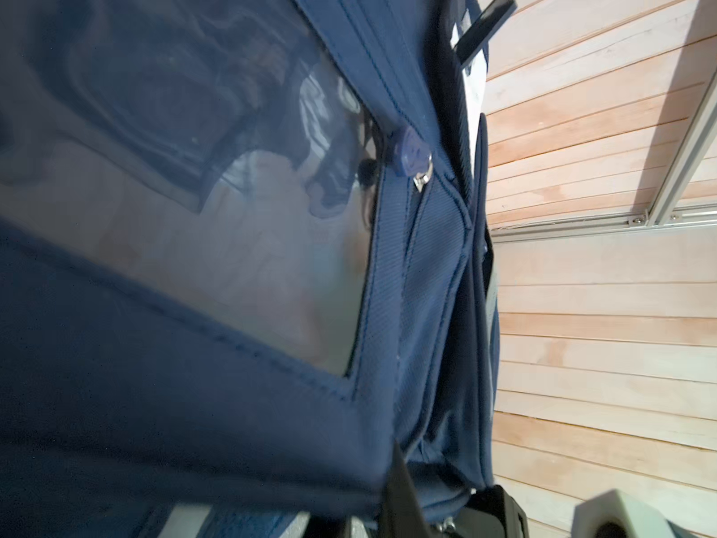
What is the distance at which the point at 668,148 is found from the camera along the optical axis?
0.534 meters

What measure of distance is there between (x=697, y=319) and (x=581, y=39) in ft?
2.014

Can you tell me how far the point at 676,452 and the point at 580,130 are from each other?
0.626 meters

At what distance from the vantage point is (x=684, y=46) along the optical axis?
1.273ft

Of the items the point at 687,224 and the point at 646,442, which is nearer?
the point at 646,442

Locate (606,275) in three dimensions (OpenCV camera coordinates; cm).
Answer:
(60.6, 1.6, 72.1)

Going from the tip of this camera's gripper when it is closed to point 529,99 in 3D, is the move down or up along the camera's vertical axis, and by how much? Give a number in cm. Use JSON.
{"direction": "up", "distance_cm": 30.6}

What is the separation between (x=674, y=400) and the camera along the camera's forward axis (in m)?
0.606

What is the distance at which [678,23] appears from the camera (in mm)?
367

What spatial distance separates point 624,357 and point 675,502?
0.260 meters

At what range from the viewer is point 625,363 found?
661 millimetres

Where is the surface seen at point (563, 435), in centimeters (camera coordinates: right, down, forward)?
(47.7, 36.1, 68.2)

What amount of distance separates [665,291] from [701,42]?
489mm

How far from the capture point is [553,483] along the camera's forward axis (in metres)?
0.667

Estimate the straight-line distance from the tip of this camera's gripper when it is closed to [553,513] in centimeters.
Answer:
84.6

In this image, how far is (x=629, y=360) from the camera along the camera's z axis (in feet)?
2.161

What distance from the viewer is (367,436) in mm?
80

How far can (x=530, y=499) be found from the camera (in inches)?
26.76

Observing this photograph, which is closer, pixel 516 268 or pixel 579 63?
pixel 579 63

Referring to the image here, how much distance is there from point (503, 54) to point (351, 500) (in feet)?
1.718

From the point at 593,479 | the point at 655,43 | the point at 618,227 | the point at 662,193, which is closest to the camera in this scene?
the point at 655,43

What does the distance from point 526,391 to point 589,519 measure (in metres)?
0.714

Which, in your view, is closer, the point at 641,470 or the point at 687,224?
the point at 641,470

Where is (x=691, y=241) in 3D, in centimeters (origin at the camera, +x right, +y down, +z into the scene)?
(74.2, -5.6, 65.7)

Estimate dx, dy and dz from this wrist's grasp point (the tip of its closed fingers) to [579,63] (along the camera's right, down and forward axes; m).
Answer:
(0.309, -0.321, 0.328)

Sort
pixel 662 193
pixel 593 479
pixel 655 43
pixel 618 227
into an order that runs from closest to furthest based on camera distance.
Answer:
pixel 655 43 → pixel 662 193 → pixel 593 479 → pixel 618 227
